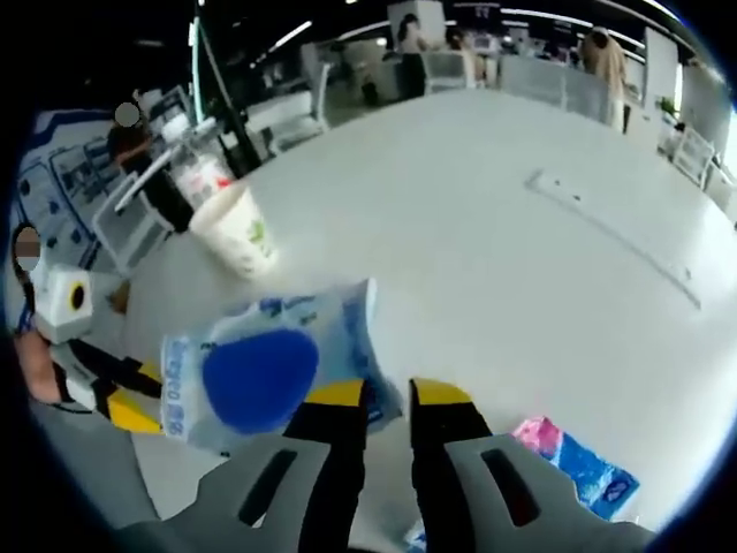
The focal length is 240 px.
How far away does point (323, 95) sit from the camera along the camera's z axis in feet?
3.414

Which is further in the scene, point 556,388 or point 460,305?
point 460,305

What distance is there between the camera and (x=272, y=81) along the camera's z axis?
2.827 meters

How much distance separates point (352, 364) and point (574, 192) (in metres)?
0.306

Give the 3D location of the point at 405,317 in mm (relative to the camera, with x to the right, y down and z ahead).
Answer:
(18, 32, 168)

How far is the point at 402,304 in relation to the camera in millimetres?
175

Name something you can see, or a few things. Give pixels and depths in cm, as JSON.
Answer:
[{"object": "pack", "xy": [265, 368], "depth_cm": 14.7}, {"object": "cup", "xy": [236, 229], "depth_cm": 17.2}]

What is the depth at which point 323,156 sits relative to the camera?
0.385 metres

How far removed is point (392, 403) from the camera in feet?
0.342

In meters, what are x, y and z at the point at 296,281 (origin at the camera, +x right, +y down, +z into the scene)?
(-0.074, 0.010, 0.209)

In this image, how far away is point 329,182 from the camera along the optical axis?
312 millimetres

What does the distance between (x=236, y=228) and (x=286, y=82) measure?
4388 millimetres

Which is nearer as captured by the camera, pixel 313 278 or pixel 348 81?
pixel 313 278

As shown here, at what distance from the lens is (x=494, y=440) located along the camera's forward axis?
5.2 cm

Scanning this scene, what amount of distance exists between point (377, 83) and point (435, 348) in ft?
13.306

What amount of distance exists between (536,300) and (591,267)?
0.075 m

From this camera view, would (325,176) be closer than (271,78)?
Yes

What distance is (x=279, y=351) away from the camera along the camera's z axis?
0.153 metres
